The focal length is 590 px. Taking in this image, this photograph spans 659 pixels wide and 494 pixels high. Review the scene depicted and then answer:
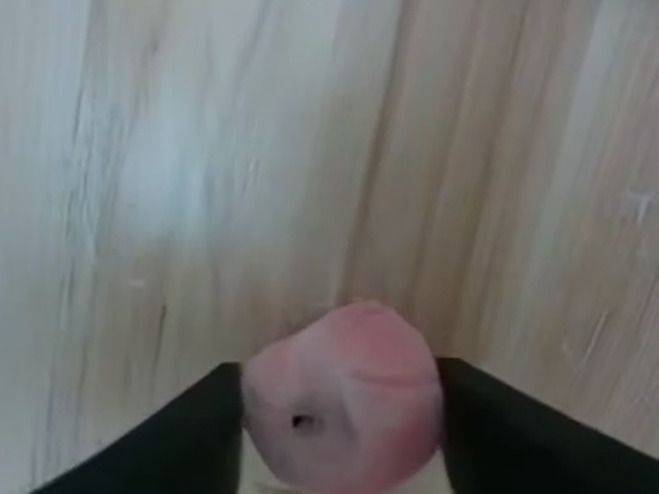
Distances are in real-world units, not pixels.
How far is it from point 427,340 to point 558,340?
0.084ft

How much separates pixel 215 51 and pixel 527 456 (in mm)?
83

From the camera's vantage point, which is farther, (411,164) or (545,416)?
(411,164)

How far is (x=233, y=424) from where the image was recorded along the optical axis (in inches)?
3.50

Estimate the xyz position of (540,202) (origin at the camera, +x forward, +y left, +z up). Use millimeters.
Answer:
(114, -39, 8)

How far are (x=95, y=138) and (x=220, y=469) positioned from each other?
65mm

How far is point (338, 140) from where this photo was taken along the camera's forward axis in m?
0.111

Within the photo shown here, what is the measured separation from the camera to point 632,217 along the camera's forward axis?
115mm

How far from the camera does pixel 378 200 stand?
113 millimetres

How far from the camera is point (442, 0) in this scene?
10.8 centimetres

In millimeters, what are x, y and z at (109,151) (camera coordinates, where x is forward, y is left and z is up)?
(109, 41, 18)

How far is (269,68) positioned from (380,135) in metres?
0.024

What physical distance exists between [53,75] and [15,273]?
39 mm

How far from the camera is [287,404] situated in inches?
3.66

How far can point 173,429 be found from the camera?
73mm

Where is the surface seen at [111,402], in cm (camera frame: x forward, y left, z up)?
(11.6, 4.5, -3.2)

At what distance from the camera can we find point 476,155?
0.112 meters

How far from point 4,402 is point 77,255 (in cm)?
3.6

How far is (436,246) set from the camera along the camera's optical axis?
0.375ft

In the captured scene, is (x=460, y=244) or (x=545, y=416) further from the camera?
(x=460, y=244)
